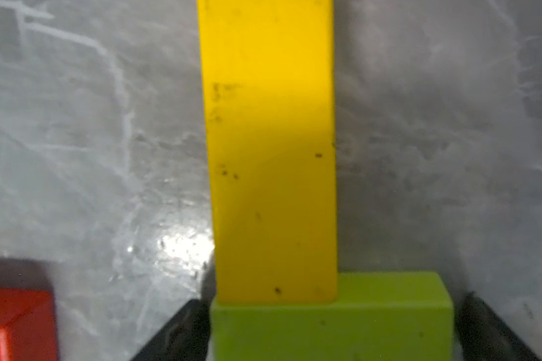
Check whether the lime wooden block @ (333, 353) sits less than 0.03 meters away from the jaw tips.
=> yep
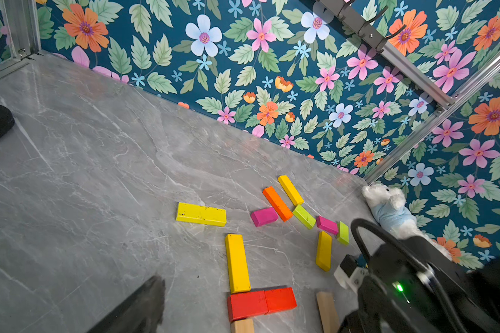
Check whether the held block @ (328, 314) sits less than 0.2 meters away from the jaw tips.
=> nope
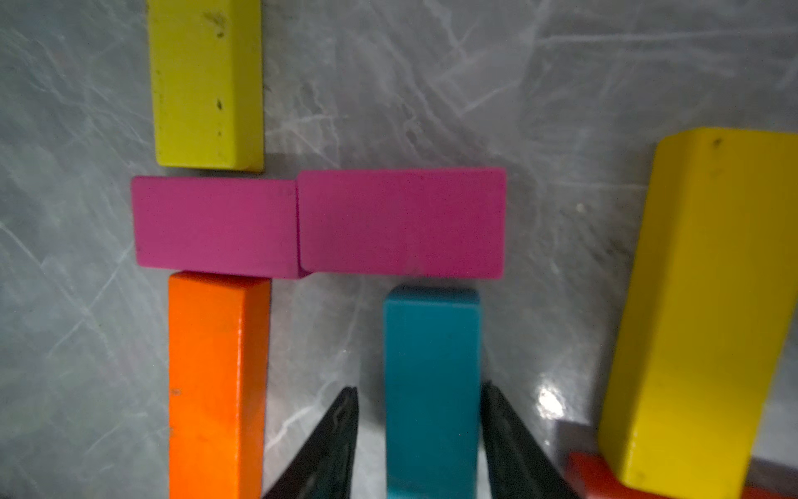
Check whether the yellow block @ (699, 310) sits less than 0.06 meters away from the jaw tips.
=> nope
